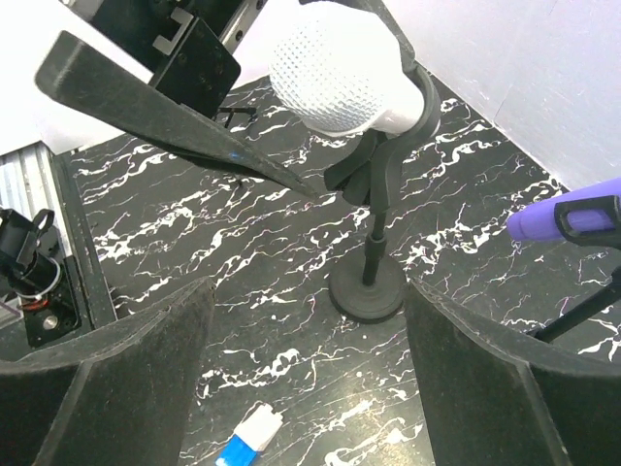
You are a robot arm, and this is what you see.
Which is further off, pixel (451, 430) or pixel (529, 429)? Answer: Pixel (451, 430)
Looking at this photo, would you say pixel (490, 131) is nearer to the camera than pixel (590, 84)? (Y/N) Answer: N
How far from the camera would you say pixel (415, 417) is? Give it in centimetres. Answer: About 45.3 centimeters
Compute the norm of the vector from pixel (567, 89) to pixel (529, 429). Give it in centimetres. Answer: About 63.7 centimeters
